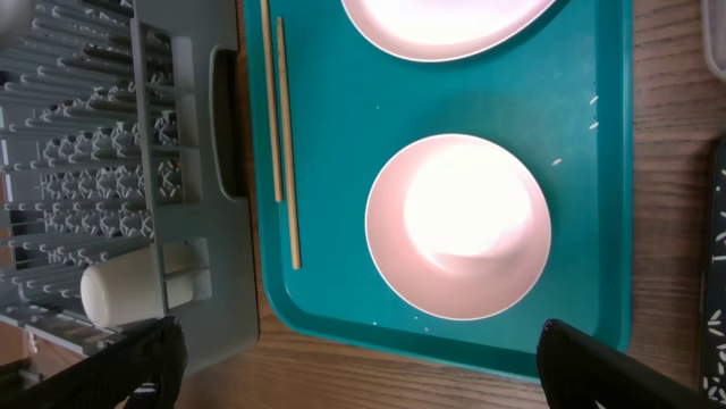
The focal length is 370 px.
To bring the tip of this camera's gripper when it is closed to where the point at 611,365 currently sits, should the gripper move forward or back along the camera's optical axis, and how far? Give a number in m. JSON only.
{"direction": "back", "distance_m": 0.027}

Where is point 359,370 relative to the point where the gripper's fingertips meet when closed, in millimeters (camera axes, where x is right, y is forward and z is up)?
(0, 245, -121)

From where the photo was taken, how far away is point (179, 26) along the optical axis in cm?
33.2

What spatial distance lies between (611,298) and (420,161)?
0.489ft

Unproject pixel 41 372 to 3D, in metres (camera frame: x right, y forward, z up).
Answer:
(-0.645, 0.739, -0.342)

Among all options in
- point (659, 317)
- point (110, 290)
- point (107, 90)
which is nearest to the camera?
point (659, 317)

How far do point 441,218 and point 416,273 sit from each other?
0.045 metres

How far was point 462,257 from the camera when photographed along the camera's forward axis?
0.274 meters

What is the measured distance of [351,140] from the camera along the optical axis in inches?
12.67

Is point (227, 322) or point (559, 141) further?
point (227, 322)

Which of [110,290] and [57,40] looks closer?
[110,290]

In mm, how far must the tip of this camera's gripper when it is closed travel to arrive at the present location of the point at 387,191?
177

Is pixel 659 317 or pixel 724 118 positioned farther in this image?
pixel 659 317

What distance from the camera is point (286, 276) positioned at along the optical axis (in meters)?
0.373

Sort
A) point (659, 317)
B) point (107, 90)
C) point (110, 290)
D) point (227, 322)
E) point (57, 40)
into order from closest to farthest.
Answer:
point (659, 317) < point (110, 290) < point (227, 322) < point (57, 40) < point (107, 90)

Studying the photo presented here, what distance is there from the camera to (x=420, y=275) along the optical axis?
272 mm

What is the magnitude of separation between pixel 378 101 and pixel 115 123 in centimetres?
39.3

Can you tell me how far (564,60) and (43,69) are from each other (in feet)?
1.770

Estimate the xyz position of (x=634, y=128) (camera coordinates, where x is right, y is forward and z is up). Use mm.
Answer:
(167, 221, 45)

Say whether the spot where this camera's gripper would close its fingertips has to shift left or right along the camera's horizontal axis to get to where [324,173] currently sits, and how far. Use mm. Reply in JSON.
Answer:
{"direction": "left", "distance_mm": 32}

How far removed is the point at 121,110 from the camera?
1.481 ft

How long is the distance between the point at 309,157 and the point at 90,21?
0.310 m

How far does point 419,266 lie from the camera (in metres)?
0.278

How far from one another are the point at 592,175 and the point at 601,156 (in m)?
0.013

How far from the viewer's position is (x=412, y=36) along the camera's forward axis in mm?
280

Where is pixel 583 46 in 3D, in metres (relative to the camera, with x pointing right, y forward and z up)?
(0.141, 0.229, 0.099)

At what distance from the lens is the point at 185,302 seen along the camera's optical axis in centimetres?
34.0
